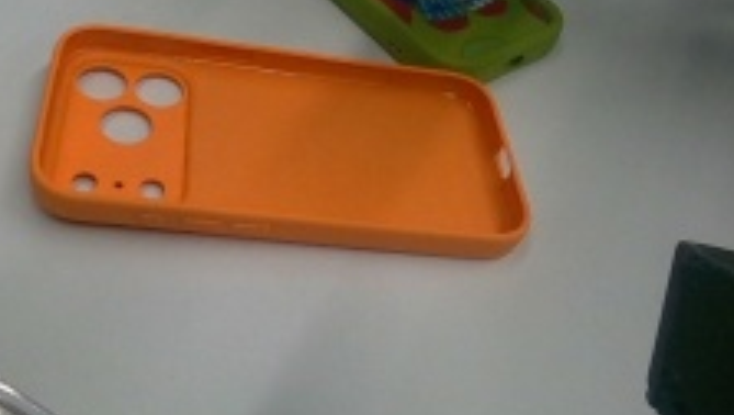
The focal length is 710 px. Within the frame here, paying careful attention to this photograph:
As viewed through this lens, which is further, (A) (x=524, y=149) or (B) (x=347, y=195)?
(A) (x=524, y=149)

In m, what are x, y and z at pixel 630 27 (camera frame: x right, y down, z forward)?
(0.113, -0.079, 0.338)

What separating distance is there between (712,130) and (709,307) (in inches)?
9.58

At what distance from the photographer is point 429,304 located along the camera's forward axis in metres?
0.213

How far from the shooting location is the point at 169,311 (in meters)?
0.186

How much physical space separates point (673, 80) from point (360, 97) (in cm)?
14.2

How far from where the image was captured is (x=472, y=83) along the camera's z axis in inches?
10.50

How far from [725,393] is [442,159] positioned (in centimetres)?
16.9

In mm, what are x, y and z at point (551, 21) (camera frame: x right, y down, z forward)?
(71, -74, 301)

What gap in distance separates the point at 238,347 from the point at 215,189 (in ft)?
0.173

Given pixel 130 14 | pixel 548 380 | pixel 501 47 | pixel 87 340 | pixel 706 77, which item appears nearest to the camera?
pixel 87 340

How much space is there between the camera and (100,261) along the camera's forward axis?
7.43 inches

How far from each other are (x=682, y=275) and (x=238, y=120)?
169 mm

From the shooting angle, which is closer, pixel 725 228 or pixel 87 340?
pixel 87 340

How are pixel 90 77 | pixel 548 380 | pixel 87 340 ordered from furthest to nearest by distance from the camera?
pixel 90 77, pixel 548 380, pixel 87 340

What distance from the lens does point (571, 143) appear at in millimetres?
277

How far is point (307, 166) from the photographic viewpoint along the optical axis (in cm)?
23.1

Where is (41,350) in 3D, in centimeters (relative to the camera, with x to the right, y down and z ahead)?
(-8.2, 3.6, 16.8)

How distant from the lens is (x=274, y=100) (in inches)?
9.63

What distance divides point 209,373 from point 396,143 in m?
0.107

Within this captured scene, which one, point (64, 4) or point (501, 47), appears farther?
point (501, 47)

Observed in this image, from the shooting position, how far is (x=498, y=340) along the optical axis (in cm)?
21.2

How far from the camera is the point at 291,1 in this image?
0.285 metres
